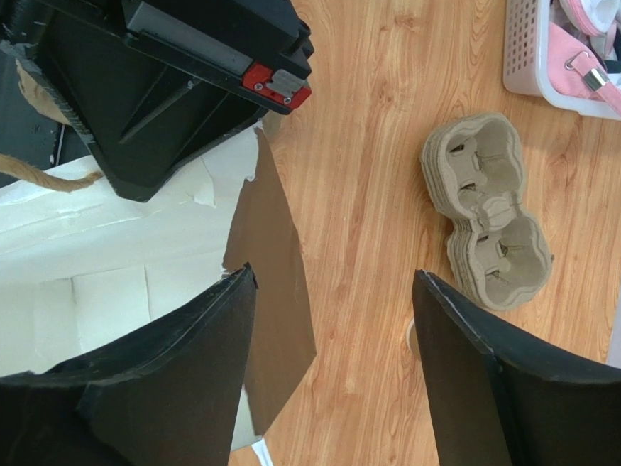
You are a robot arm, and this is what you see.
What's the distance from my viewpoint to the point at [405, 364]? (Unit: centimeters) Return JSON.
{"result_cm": 55.4}

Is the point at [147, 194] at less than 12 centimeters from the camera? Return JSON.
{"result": false}

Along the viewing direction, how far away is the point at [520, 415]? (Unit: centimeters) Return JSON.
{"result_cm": 6.2}

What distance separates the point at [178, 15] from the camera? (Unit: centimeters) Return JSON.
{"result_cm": 9.6}

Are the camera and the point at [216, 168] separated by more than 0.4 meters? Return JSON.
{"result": false}

